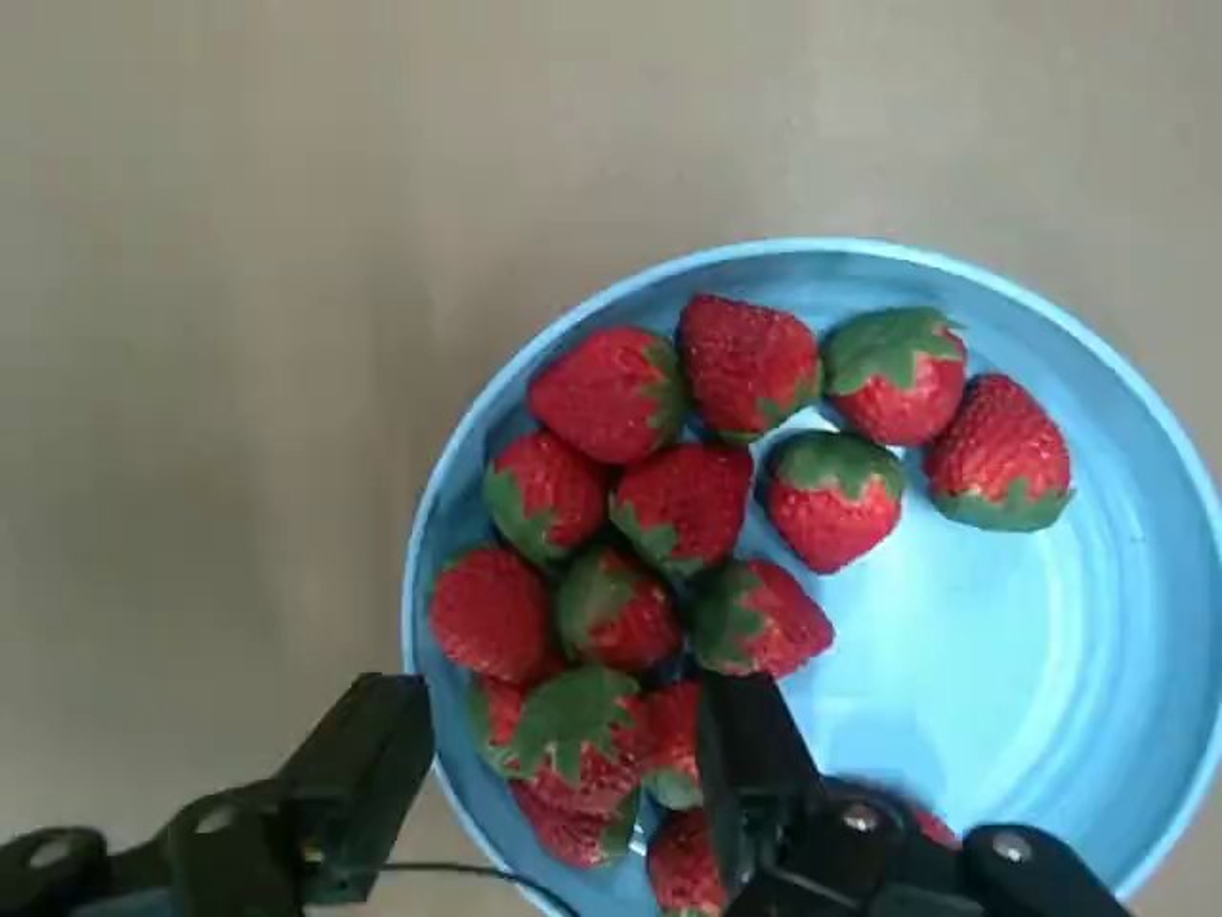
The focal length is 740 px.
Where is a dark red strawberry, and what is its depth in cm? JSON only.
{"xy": [999, 472], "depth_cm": 15.8}
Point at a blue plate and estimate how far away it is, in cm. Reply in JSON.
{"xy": [1012, 677], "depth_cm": 19.2}
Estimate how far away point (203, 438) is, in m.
0.214
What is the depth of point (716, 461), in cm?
17.3
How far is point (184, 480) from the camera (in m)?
0.217
